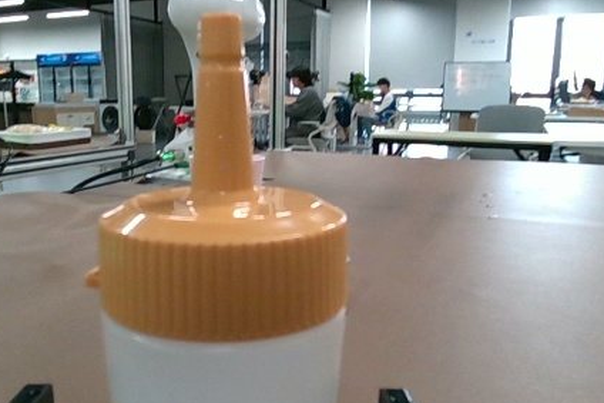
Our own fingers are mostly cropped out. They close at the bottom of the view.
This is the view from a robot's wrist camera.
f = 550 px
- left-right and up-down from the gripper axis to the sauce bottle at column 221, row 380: Right: 0.003 meters, then up: 0.029 meters.
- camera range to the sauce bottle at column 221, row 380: 0.110 meters.
